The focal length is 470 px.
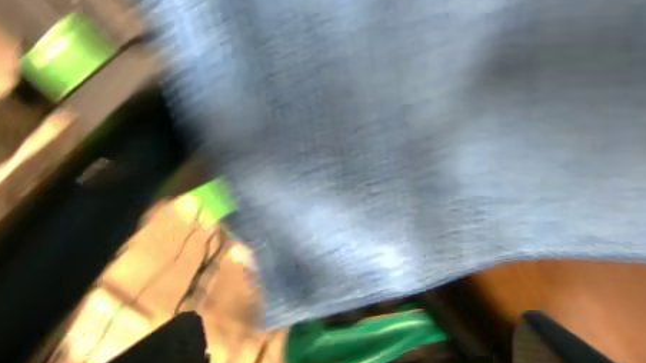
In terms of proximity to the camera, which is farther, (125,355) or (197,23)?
(197,23)

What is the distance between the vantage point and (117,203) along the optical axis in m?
0.121

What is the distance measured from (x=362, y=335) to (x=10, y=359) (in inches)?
4.91

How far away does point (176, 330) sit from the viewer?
0.088 metres

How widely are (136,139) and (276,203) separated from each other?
48 mm

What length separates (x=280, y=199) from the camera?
15.5 cm

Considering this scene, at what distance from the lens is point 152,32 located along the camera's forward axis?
127mm

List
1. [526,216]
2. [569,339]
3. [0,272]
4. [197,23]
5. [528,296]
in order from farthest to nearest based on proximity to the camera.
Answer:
[528,296] > [526,216] > [197,23] > [0,272] > [569,339]

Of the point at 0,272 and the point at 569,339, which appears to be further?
the point at 0,272

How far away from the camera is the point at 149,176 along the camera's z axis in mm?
130

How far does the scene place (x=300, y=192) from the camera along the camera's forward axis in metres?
0.154

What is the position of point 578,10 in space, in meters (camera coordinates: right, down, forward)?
(0.063, -0.042, 0.109)

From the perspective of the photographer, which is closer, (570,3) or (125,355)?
(125,355)

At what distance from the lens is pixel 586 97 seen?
0.124 meters

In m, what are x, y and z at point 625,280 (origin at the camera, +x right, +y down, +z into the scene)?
(0.112, 0.037, 0.164)

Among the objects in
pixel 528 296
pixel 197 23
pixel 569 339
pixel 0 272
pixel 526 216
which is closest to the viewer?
pixel 569 339

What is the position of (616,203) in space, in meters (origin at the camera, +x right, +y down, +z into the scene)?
(0.095, 0.007, 0.143)

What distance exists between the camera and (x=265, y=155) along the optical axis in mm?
147

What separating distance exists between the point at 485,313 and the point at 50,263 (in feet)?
0.533

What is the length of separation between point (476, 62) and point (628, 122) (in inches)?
1.89

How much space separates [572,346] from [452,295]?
116mm

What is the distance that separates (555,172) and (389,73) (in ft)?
0.202

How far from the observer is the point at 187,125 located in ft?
0.459
